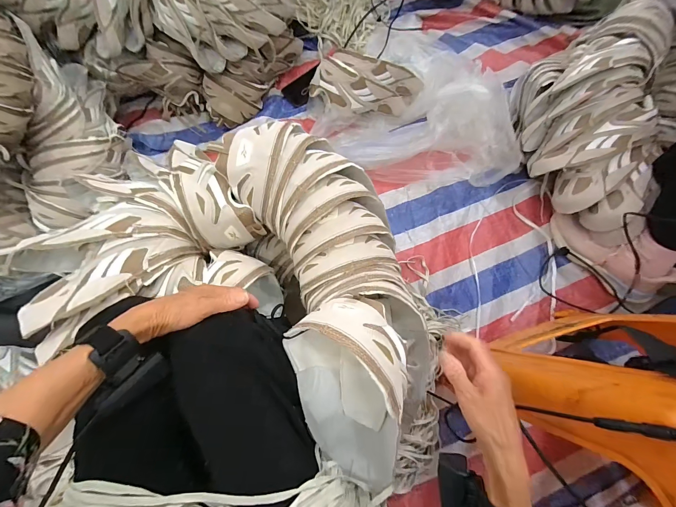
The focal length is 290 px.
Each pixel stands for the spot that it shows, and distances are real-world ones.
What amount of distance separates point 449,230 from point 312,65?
0.623 metres

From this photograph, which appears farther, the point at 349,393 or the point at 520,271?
the point at 520,271

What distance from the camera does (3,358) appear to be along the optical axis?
51.0 centimetres

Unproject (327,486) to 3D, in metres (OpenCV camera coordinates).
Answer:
(-0.013, 0.270, 0.341)

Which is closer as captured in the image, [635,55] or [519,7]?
[635,55]

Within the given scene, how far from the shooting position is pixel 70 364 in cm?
25.4

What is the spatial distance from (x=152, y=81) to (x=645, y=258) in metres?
1.165

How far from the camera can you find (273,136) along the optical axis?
453 millimetres

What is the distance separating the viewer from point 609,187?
60.6 cm

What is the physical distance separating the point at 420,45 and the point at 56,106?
88.8 cm

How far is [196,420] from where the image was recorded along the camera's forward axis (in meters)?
0.334

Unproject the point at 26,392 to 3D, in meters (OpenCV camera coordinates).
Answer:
(-0.245, 0.109, 0.232)

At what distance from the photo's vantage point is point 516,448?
0.918 ft

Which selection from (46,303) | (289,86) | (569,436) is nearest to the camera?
(569,436)

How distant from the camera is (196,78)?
735 mm

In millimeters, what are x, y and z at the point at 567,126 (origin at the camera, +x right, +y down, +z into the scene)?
(496, -274, 637)

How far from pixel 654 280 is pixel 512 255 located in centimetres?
25.7

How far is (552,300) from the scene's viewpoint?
27.11 inches

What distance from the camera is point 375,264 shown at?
46.5 centimetres

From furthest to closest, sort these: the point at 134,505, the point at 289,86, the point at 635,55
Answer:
the point at 289,86 > the point at 635,55 > the point at 134,505

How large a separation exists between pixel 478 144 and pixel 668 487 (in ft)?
2.218

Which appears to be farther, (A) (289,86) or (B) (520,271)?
(A) (289,86)

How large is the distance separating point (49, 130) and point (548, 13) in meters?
1.277
